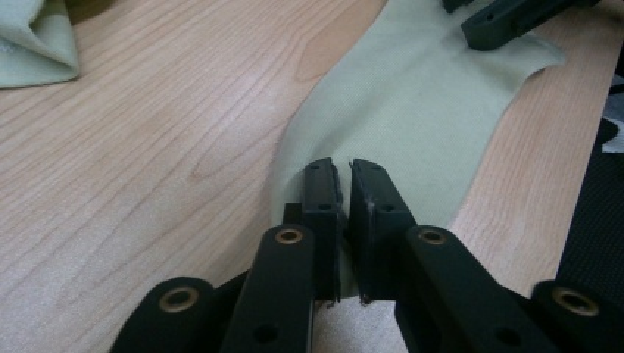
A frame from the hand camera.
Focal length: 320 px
Prompt: How far off is point (520, 66) from whoever took this picture (cm)? Number only.
Response: 15.2

Prompt: What distance separates point (24, 203) from the camera (cm)? Number only.
Response: 9.5

Prompt: Please tell me the depth of point (78, 339) as seen from the camera. Use cm. Number only.
Response: 8.4

